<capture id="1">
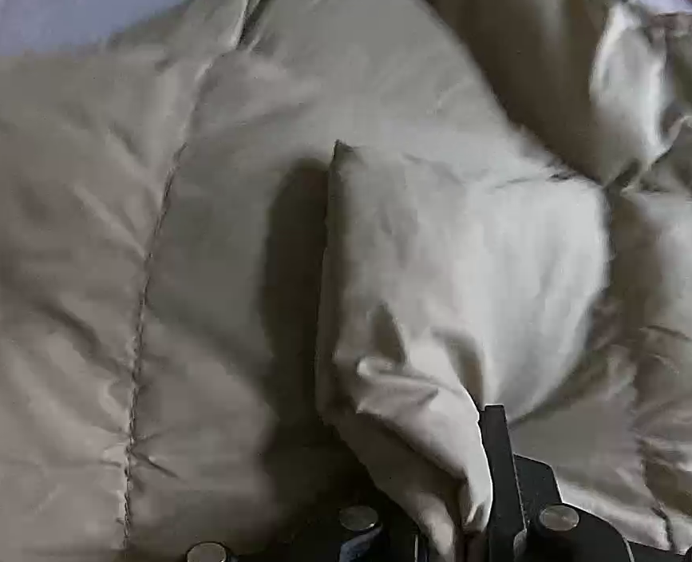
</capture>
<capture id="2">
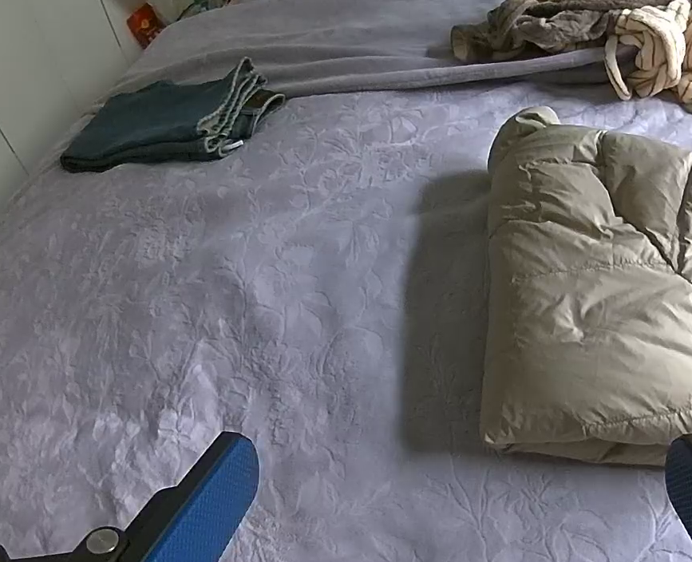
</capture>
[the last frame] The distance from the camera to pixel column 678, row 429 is 278 millimeters.
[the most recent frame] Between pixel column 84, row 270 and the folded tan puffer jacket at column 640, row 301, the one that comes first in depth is the folded tan puffer jacket at column 640, row 301.
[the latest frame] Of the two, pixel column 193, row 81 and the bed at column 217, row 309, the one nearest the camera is the bed at column 217, row 309.
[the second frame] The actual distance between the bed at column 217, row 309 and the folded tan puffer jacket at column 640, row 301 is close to 438 millimeters.
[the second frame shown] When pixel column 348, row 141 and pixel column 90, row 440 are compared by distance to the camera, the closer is pixel column 90, row 440.
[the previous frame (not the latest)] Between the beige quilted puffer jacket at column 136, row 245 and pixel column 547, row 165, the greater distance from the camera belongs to pixel column 547, row 165.
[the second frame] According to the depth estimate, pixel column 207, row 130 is 760 millimeters from the camera.
